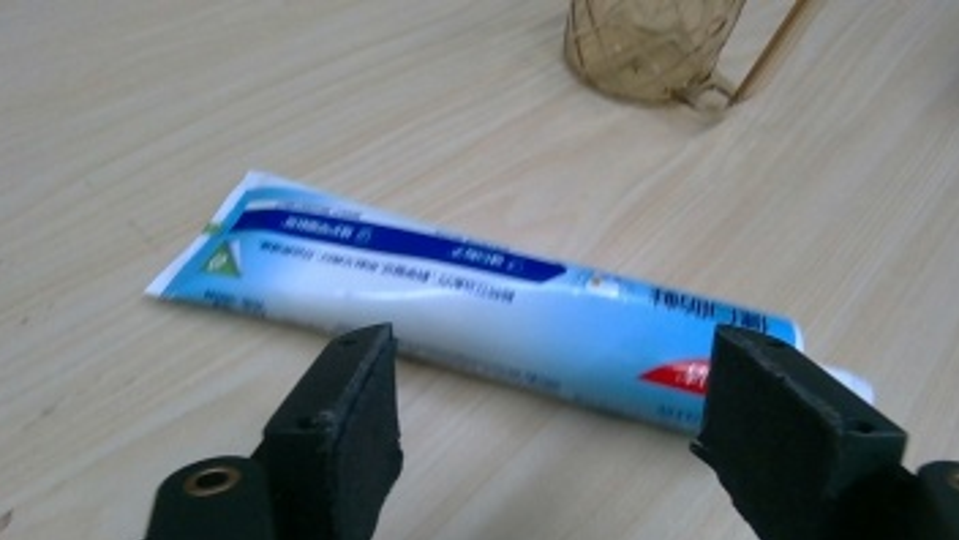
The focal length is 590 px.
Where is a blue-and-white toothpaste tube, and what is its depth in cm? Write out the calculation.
Position in the image: (595, 336)
Edge pixels: (461, 368), (492, 246)
Span in pixels = √((492 - 461)² + (368 - 246)²) = 126 px
Real span ≈ 3.6 cm
Depth = focal length × real span / span in pixels = 590 × 3.6 / 126 = 16.9 cm
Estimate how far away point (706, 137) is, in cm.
26.3
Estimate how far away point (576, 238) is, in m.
0.218
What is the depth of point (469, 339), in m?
0.164
